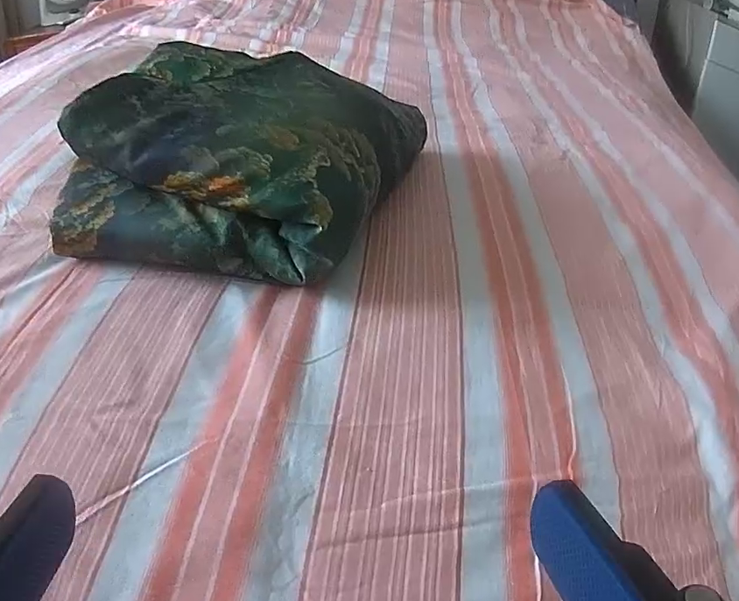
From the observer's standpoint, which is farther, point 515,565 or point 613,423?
point 613,423

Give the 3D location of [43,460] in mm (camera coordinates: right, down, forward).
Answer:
(-186, 92, 257)

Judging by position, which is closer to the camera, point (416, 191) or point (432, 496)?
point (432, 496)

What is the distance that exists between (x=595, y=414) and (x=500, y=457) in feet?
0.272

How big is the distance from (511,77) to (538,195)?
0.544 m

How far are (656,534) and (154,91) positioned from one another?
1.677 feet

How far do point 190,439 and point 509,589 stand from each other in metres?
0.198

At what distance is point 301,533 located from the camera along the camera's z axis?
259mm

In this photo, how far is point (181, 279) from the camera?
397 millimetres

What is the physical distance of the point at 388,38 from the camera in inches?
44.84

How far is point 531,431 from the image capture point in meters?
0.321

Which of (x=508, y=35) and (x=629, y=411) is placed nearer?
(x=629, y=411)

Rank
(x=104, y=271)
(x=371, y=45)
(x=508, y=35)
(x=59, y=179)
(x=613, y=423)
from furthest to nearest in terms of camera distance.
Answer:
(x=508, y=35)
(x=371, y=45)
(x=59, y=179)
(x=104, y=271)
(x=613, y=423)

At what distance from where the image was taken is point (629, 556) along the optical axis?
0.077m

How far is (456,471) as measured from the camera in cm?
29.5

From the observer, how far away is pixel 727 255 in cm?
52.5

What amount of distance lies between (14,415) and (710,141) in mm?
2049

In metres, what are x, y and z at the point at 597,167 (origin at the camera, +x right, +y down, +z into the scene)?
(0.318, -0.182, 0.676)

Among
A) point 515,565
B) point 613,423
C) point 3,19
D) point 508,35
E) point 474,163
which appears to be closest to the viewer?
point 515,565

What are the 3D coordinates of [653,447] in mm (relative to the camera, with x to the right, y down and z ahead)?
(195, 95, 316)

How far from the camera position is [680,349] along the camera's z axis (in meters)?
0.397

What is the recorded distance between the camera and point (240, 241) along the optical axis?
395 mm

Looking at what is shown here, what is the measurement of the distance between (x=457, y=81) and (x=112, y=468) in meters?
0.879
